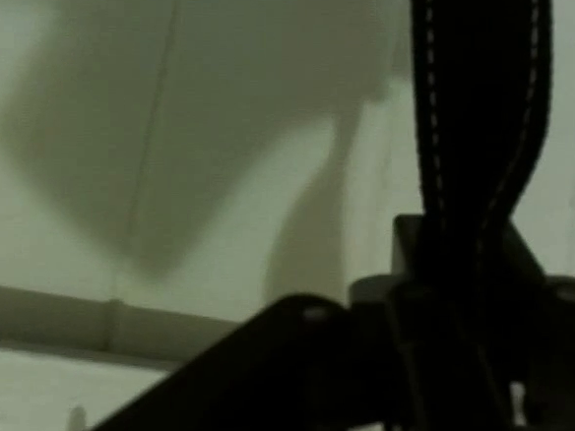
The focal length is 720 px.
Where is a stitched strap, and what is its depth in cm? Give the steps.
Pixel: (481, 13)
Endpoints: (414, 55), (550, 51)
Span in pixels = √((550 − 414)² + (55 − 51)²) = 136 px
Real span ≈ 2.6 cm
Depth = focal length × real span / span in pixels = 720 × 2.6 / 136 = 13.8 cm
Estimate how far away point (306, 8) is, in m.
0.262
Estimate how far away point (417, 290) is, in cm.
12.8
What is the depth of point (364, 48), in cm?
26.8
